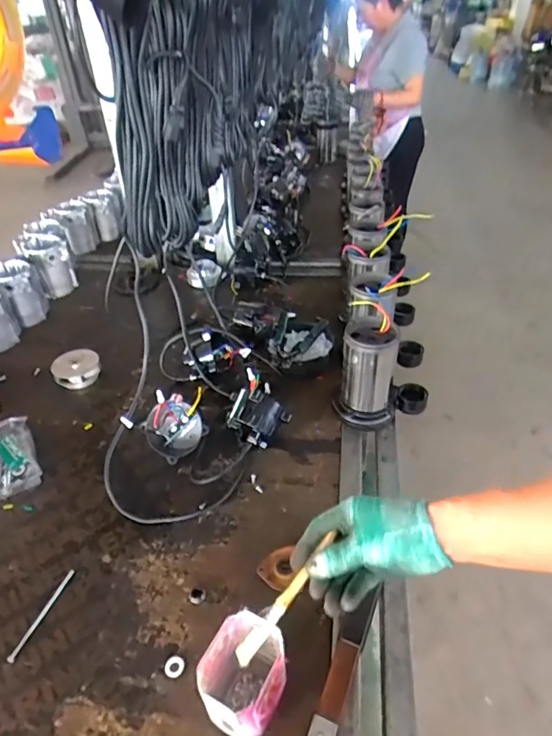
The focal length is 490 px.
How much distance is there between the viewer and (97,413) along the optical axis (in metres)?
0.97

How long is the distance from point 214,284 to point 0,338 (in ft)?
1.74

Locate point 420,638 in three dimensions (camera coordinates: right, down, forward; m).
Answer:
(0.380, 0.709, 1.284)

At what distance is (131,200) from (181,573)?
53.5cm

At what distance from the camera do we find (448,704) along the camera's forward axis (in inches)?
48.18

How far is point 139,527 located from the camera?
754mm

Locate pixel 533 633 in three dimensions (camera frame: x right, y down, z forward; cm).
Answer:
(67.2, 69.3, 127.9)

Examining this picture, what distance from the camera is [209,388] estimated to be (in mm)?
965

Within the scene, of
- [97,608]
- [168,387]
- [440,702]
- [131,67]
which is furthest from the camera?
[440,702]

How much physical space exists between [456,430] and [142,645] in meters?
1.55

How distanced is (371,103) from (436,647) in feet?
6.89

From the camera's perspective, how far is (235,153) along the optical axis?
1.08 meters

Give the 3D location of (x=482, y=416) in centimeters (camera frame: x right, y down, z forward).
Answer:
(79.2, 18.4, 187.8)

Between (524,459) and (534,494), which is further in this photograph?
(524,459)

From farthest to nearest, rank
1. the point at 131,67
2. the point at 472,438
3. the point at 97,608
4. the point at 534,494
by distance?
the point at 472,438 → the point at 97,608 → the point at 131,67 → the point at 534,494

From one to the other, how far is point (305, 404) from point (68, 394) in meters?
0.49

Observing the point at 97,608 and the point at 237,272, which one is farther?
the point at 237,272

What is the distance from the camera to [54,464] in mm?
872

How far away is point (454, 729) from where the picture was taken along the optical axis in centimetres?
120.1

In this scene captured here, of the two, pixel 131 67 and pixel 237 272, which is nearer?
pixel 131 67

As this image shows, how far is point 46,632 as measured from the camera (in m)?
0.64

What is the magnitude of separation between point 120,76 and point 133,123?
5.3cm

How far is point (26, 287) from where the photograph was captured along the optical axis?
115.7cm
